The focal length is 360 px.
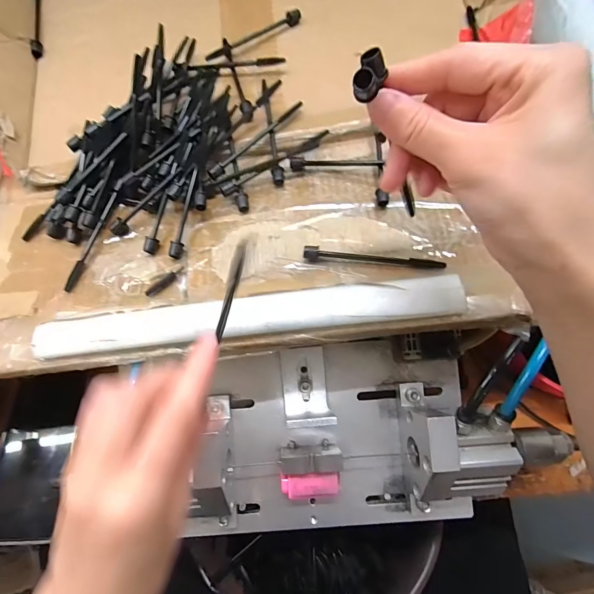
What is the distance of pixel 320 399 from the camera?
30.7cm

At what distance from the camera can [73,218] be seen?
0.905 feet

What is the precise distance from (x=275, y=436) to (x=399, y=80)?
0.883ft

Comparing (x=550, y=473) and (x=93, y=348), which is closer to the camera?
(x=93, y=348)

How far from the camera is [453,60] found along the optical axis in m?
0.16

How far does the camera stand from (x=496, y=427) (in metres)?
0.26

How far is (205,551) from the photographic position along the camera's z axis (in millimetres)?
434

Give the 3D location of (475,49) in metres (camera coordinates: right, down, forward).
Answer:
(0.072, -0.100, 0.156)

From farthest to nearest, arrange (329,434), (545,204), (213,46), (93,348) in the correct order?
1. (213,46)
2. (329,434)
3. (93,348)
4. (545,204)

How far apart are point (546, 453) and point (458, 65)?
0.906 feet

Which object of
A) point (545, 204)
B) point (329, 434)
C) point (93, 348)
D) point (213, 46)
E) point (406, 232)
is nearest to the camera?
point (545, 204)

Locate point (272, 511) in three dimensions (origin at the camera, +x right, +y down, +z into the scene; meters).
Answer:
(-0.021, 0.187, 0.295)

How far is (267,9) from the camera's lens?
37.1 centimetres

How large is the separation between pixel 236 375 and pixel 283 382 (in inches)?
1.65

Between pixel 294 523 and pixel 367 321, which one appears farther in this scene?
pixel 294 523

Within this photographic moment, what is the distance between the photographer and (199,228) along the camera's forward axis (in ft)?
0.94

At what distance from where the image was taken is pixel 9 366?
24.5 cm

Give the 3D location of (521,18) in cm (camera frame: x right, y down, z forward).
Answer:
(18.8, -23.1, 32.5)

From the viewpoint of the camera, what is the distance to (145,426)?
14.9 cm

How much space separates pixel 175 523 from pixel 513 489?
12.21 inches

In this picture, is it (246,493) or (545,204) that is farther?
(246,493)

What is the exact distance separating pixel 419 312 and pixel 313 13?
32.1cm

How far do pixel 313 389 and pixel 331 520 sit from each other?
0.373 feet
